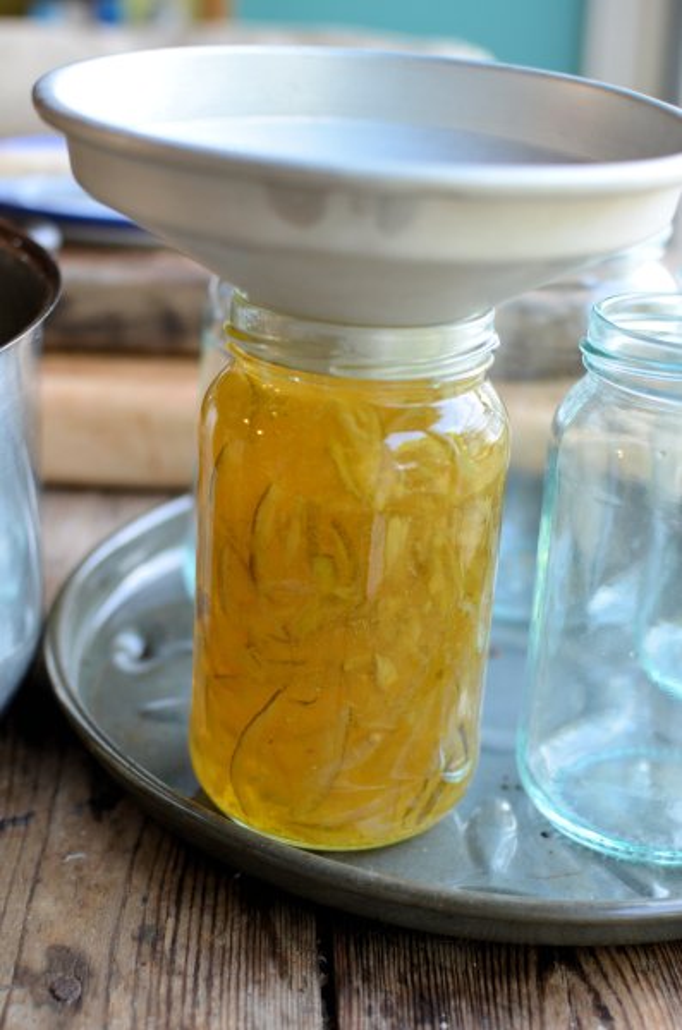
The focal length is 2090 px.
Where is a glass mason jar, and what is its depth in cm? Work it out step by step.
Location: (346, 574)
Endpoints: (325, 847), (361, 332)
Apparent size = √((361 - 325)² + (847 - 332)²) = 516 px
True size ≈ 12.6 cm
Distance = focal length × true size / apparent size = 2090 × 12.6 / 516 = 51.0 cm
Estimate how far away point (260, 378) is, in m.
0.507
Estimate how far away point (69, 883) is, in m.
0.523
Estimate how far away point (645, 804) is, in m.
0.549
